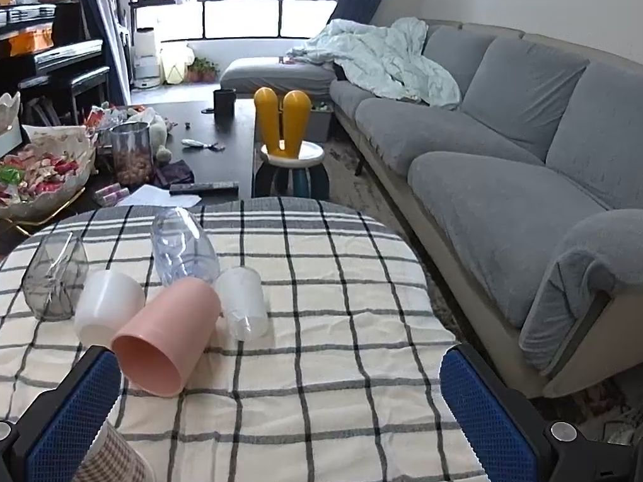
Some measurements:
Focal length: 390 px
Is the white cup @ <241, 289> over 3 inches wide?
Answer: no
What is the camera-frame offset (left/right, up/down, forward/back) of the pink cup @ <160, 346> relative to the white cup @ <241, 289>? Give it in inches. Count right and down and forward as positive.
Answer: -2.1, +1.3, -3.9
